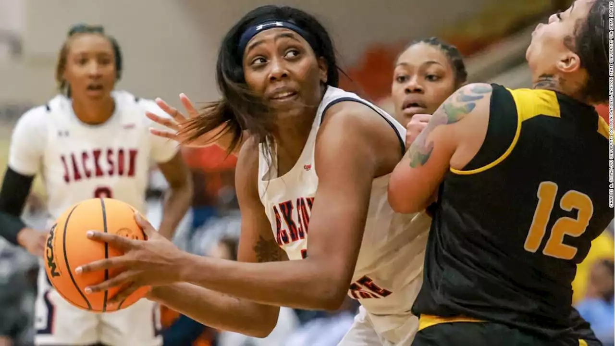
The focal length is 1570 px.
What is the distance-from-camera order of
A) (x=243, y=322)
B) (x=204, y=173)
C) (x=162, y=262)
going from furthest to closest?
(x=204, y=173) → (x=243, y=322) → (x=162, y=262)

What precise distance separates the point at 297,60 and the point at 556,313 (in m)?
1.16

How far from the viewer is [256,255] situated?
5680 millimetres

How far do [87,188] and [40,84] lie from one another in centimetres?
948

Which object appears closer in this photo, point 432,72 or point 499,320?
point 499,320

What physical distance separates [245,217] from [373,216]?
859 mm

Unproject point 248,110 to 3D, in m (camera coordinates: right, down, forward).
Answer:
(-0.18, -0.19, 4.83)

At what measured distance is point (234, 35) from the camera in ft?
16.4

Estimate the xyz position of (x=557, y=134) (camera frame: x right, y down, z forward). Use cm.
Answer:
(64, -10, 405)

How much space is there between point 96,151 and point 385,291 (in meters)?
3.73

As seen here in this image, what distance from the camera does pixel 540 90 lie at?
4.17m

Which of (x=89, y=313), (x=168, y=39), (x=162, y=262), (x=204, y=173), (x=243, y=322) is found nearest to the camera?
(x=162, y=262)

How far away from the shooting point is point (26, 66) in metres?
17.7

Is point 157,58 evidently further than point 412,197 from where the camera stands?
Yes

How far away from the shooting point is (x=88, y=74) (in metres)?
8.46

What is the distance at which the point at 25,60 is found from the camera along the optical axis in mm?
17703

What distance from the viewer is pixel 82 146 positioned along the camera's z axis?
28.1ft

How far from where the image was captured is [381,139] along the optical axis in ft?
15.3

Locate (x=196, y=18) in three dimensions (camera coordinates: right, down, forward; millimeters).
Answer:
(-1224, -1707, 17328)

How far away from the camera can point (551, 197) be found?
4074mm

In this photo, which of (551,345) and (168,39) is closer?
(551,345)

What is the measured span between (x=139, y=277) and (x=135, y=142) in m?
4.63

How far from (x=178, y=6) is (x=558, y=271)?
13620 mm
